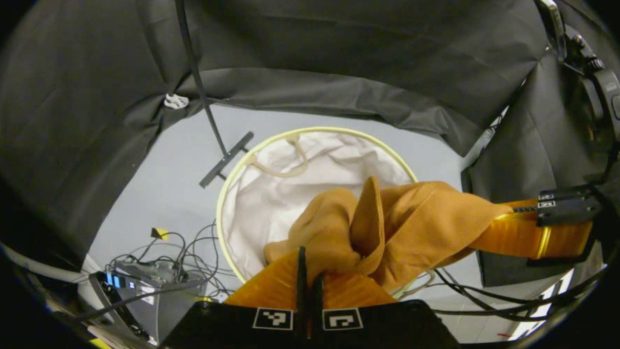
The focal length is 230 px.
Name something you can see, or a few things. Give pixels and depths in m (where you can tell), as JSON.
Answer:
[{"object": "pale grey floor", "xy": [174, 177], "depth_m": 0.820}, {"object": "tan garment", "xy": [396, 230]}, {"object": "round hamper", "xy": [257, 160], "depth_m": 0.402}]

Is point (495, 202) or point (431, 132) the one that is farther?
point (431, 132)

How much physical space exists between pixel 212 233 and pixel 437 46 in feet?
3.662

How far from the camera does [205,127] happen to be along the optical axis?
3.096 ft

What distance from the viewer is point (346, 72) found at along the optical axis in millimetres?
807

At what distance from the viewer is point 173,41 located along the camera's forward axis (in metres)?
0.626

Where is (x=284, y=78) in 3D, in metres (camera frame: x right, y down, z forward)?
(-0.114, -0.462, 0.878)

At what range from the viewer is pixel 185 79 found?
848 millimetres

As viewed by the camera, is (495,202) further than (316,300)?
Yes

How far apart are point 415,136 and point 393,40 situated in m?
0.534

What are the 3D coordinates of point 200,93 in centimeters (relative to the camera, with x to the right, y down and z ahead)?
(-29.8, -23.8, 51.9)

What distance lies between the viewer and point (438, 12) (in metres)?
0.448

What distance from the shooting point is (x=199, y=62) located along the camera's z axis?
789 millimetres

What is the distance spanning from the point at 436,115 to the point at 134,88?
1353 millimetres

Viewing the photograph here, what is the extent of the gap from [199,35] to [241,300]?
0.963m

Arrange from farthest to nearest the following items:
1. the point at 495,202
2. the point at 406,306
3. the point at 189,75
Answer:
the point at 189,75 → the point at 495,202 → the point at 406,306

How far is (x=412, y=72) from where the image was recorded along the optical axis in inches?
28.80

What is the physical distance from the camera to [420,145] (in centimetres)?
96.4
